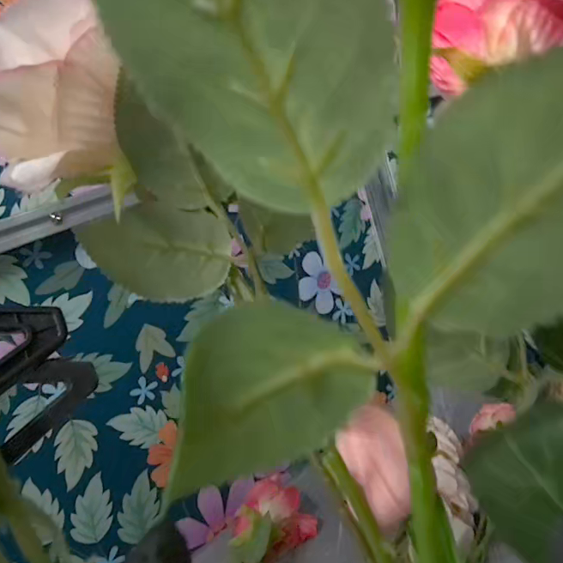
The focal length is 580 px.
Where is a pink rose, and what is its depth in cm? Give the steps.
Position in the image: (34, 116)
Endpoints: (10, 7), (67, 176)
Apparent size = √((67 − 10)² + (176 − 7)²) = 178 px
Actual size ≈ 6.0 cm
Distance = focal length × actual size ÷ apparent size = 580 × 6.0 ÷ 178 = 19.6 cm
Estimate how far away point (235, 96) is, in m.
0.086
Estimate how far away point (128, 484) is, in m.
0.684
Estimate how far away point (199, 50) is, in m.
0.083
